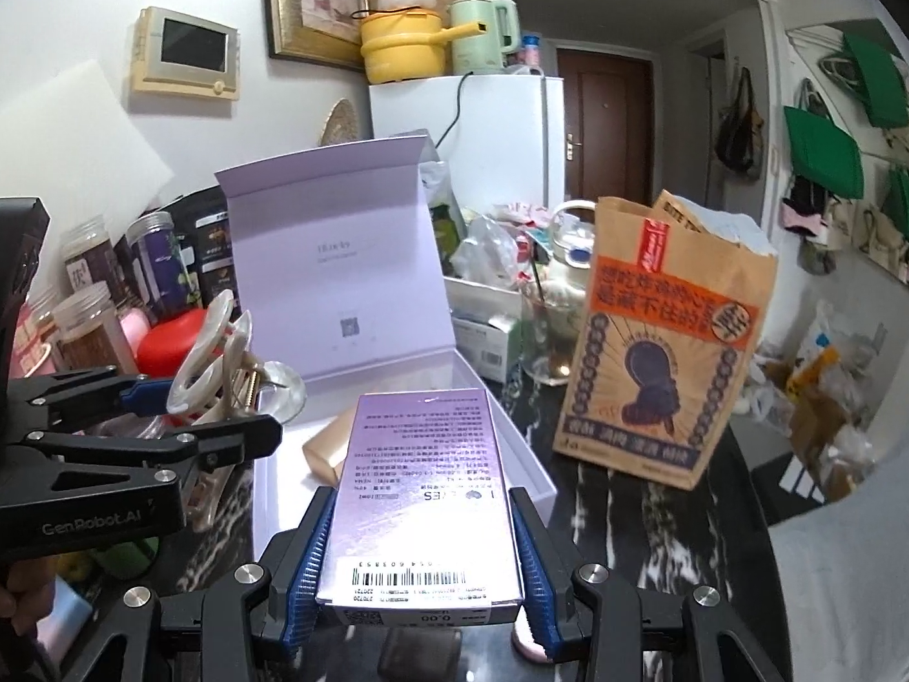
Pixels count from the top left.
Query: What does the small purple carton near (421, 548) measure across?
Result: 4.8 cm
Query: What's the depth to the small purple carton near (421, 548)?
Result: 9.5 cm
